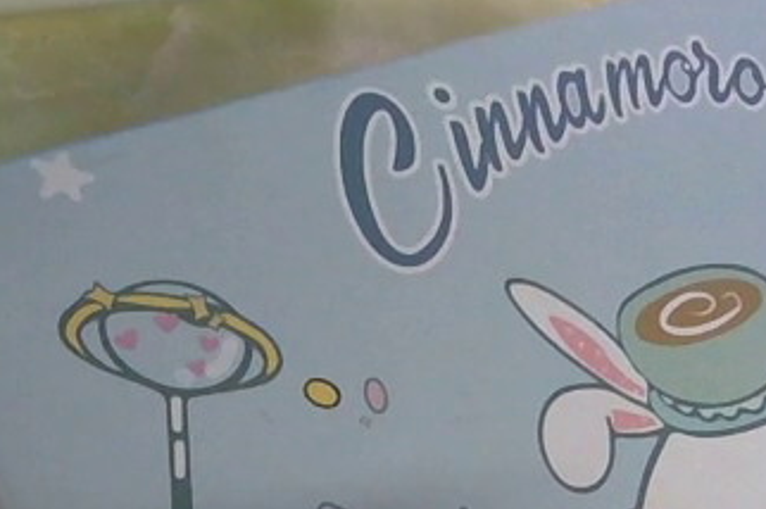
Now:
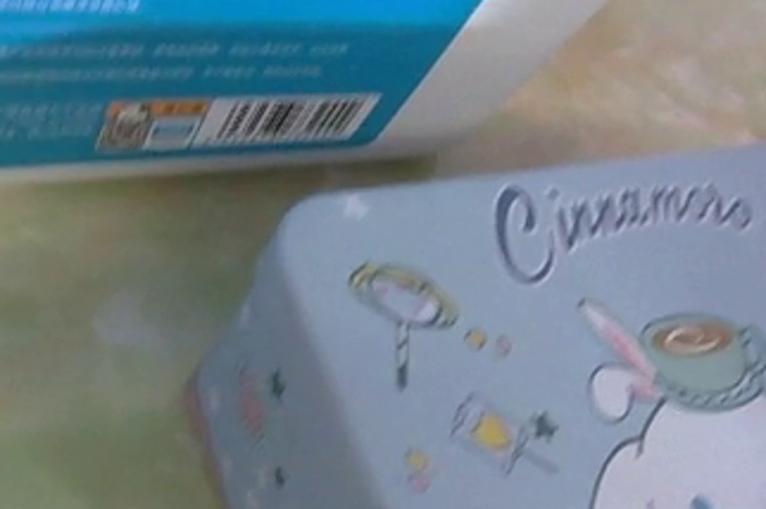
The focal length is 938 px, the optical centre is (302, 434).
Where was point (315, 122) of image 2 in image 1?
out of view
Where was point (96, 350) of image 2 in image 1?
out of view
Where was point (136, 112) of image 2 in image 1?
out of view
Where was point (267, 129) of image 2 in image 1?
out of view
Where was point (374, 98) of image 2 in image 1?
out of view
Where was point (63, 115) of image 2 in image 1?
out of view
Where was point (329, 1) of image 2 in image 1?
out of view
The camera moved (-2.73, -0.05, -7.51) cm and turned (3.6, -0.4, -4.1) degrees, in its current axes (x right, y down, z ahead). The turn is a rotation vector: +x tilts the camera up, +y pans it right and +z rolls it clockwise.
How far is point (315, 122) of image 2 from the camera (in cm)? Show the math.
Match in image 1: out of view, so can't triangulate
Depth ≈ 24.6 cm
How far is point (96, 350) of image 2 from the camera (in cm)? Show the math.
Match in image 1: out of view, so can't triangulate
Depth ≈ 23.5 cm
